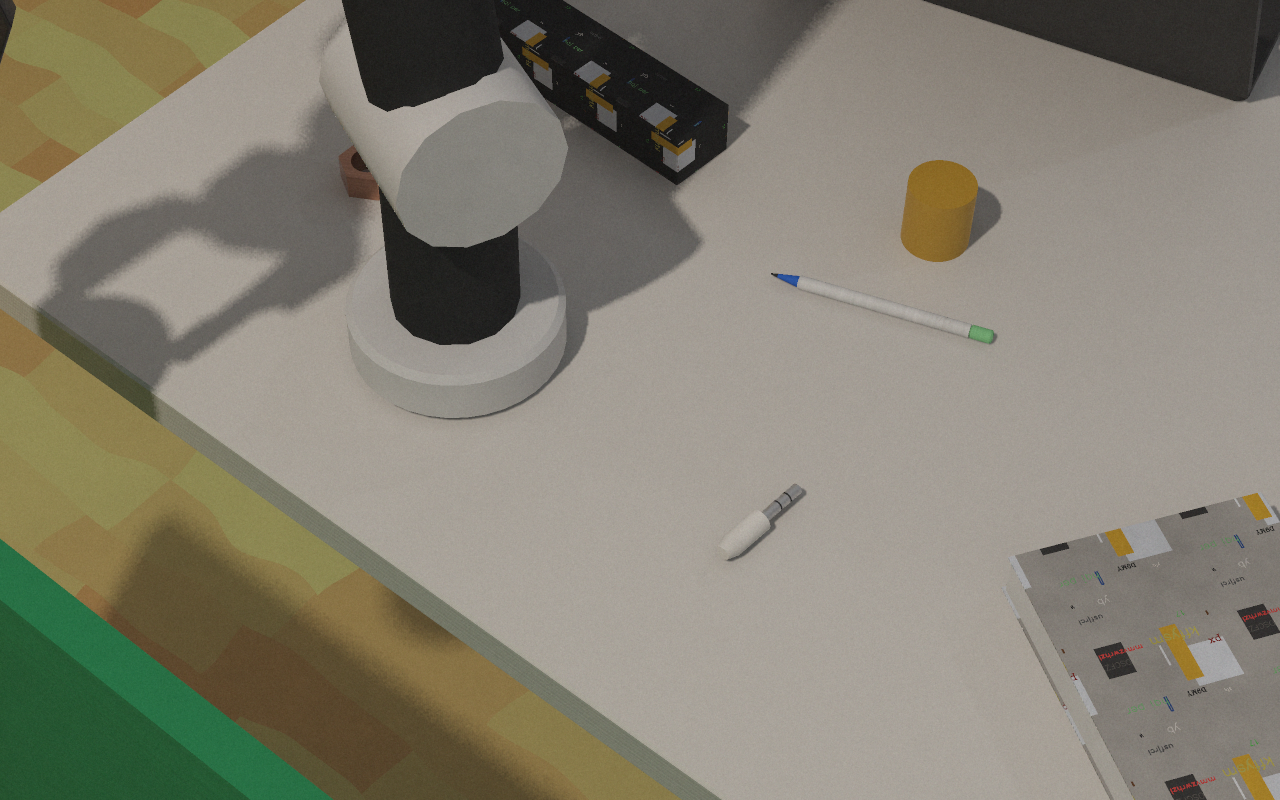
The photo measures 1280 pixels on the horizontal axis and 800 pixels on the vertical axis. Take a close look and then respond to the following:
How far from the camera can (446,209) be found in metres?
1.126

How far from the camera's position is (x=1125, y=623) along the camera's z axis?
112.7cm

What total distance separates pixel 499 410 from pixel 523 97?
0.683 ft

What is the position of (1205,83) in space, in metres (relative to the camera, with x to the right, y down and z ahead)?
(0.353, -0.197, 1.413)

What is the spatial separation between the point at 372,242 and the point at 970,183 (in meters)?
0.350

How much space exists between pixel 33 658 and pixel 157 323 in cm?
38.9

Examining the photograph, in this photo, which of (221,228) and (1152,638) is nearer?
(1152,638)

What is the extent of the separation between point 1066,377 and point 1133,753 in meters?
0.262

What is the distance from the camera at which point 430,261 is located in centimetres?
118.2

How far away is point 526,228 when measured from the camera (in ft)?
4.391

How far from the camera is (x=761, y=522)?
118.4 centimetres

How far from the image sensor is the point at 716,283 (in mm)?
1311

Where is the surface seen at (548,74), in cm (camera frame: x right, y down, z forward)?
(-5.6, -20.0, 139.3)

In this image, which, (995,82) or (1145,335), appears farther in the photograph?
(995,82)

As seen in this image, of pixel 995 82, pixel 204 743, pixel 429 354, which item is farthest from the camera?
pixel 995 82

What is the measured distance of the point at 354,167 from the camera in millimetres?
1361

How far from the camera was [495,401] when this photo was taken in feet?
4.052

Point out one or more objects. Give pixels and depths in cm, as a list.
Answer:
- pen [889,307]: 129.1 cm
- box [615,87]: 136.4 cm
